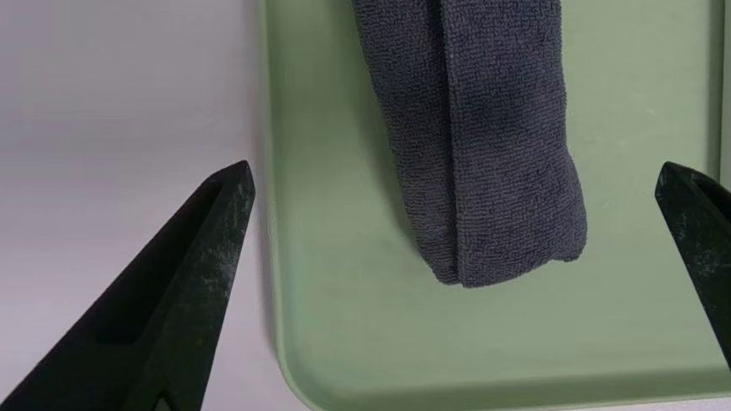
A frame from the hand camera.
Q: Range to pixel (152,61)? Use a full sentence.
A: Pixel (152,61) has a depth from the camera of 0.200 metres.
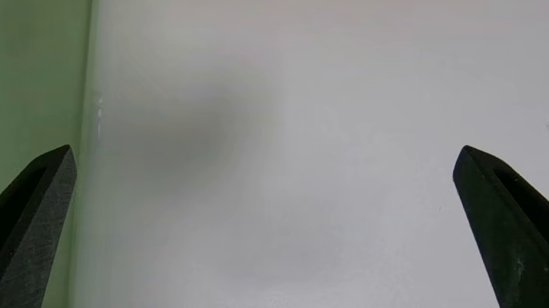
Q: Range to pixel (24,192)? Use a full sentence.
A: Pixel (24,192) has a depth from the camera of 0.093 metres.
